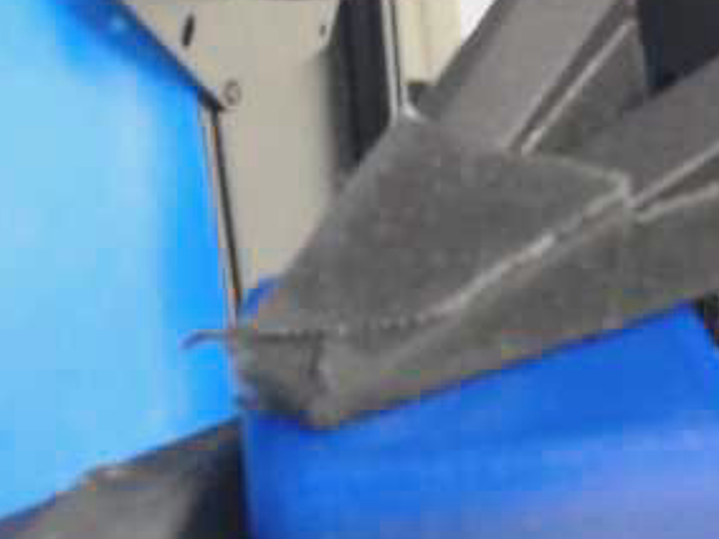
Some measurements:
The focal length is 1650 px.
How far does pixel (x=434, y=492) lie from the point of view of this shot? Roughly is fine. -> Looks like 0.11 m.
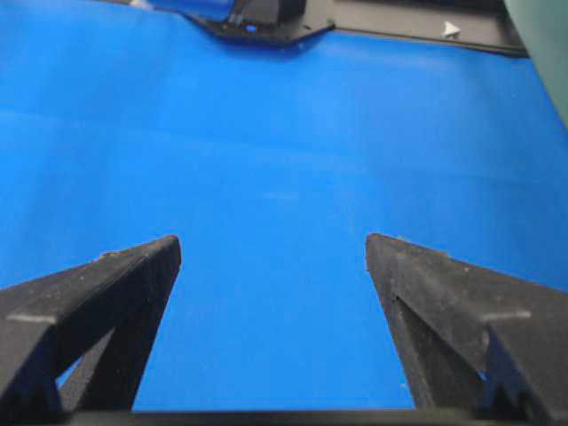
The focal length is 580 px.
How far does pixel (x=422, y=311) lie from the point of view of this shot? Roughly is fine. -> Looks like 0.11 m.
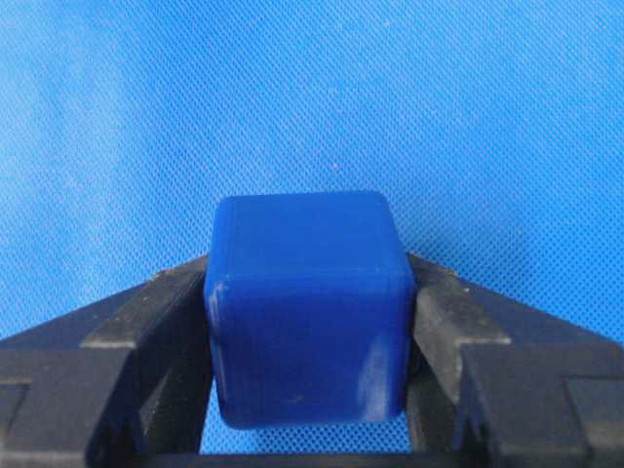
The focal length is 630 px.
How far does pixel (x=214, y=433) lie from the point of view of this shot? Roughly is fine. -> Looks like 0.17 m.
